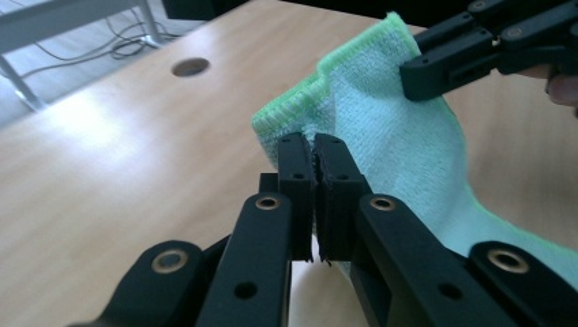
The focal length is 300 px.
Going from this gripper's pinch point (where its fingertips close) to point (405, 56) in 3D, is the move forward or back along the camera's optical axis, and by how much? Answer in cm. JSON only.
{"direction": "forward", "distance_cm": 3.8}

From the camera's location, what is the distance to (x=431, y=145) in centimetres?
15.8

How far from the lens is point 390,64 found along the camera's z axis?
14.3 centimetres

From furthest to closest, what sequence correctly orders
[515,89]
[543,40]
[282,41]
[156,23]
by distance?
[156,23]
[282,41]
[515,89]
[543,40]

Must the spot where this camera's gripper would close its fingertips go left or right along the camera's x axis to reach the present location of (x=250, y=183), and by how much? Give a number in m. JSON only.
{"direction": "left", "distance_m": 0.037}

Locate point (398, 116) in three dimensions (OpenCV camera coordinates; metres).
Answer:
(0.054, -0.023, 0.146)

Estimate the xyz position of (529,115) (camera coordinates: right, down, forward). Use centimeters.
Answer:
(23.1, -4.7, 28.2)

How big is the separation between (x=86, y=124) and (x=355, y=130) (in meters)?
0.305

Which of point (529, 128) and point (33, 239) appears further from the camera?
point (529, 128)

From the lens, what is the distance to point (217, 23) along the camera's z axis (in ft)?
1.565

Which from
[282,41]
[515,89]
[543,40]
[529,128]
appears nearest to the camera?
[543,40]

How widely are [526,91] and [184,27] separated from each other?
203.9 cm

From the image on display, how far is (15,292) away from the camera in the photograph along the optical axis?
191 mm

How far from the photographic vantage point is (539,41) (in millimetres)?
126

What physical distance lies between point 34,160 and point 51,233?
3.97 inches

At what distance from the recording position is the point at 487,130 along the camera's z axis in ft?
0.890

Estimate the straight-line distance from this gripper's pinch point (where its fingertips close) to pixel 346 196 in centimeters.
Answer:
3.3

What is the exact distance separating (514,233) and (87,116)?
1.321 feet

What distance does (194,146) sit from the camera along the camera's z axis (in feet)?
0.913

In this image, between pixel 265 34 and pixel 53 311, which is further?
pixel 265 34

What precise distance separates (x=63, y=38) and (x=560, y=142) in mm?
2558

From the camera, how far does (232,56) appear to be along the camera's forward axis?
1.302ft

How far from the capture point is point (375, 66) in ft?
0.457

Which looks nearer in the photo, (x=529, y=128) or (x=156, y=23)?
(x=529, y=128)

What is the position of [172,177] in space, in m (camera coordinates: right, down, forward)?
(-0.100, 0.012, 0.253)

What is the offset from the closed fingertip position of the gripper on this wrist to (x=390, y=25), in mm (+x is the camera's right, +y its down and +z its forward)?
(43, -61, 31)

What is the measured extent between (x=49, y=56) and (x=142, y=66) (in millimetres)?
1944
